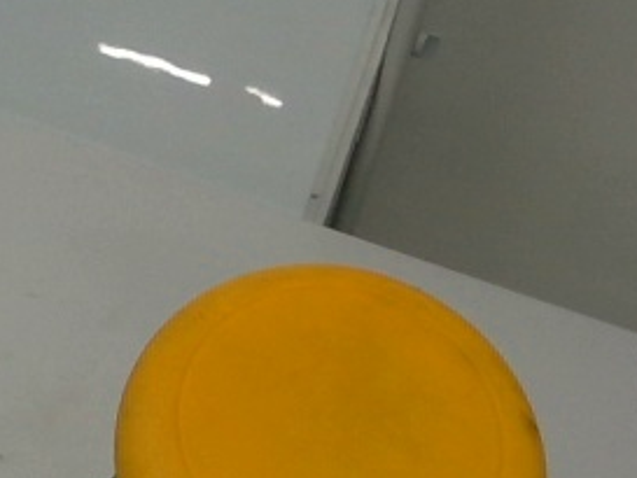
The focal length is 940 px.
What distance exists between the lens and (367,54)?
0.749 metres

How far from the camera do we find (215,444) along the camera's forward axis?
72 mm

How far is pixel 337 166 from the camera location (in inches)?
29.89

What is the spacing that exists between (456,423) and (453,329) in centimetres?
1.0

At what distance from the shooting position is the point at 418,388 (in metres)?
0.079

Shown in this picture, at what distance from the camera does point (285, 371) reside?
0.078 m

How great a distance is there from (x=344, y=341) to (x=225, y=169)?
69.4cm

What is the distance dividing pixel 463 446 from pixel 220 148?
2.303ft

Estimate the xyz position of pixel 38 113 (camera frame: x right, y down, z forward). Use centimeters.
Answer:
(-24.0, -10.8, 78.0)

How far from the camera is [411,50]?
0.751 m

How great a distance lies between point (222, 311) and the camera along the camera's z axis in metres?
0.081

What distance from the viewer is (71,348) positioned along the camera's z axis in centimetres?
55.4

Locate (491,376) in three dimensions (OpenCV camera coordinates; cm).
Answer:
(1.5, 1.2, 8.3)

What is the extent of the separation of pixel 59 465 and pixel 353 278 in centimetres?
43.0

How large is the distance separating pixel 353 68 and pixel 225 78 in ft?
0.340

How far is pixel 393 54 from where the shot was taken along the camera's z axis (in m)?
0.742

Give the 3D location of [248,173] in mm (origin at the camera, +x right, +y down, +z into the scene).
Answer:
(-60, -53, 766)
